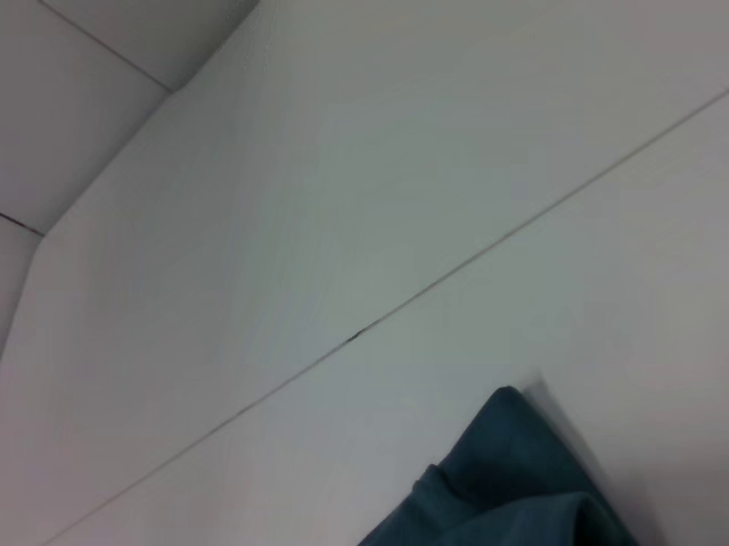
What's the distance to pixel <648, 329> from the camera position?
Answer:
~28.2 cm
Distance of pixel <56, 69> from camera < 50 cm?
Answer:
nope
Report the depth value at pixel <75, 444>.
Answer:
~66.5 cm
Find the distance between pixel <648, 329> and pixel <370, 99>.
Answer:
~32.5 cm
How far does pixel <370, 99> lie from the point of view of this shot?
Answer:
~54.1 cm
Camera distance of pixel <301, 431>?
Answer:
~41.8 cm
